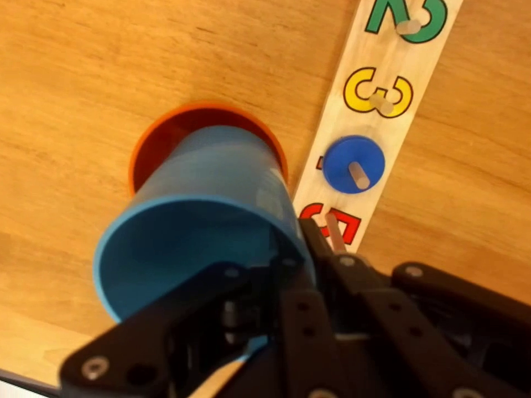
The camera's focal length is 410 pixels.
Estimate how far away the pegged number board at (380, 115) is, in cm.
26.1
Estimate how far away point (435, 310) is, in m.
0.11
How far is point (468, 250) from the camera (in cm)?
28.9
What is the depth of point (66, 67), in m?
0.27
